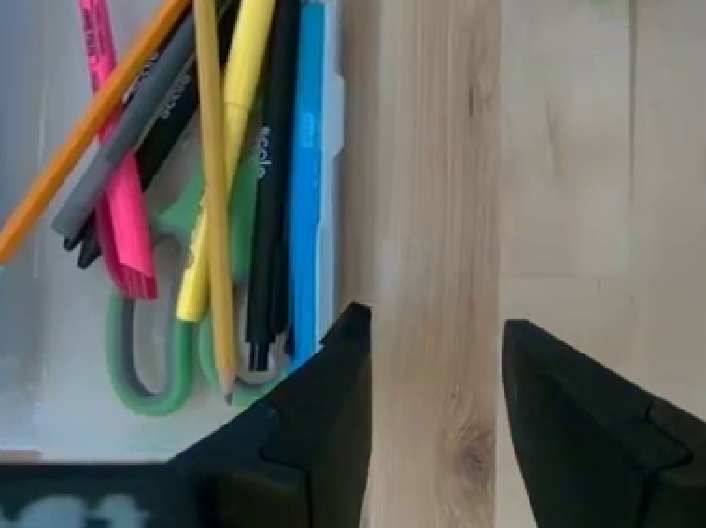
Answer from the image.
1. Should a planner that only sees the right half of the picture be able to grasp the orange pencil near [68, 155]?
1. no
2. yes
1
2. To approach the orange pencil near [68, 155] from its side facing away from the gripper, should you come in from the right or left, in the camera's view?
1. left
2. right
1
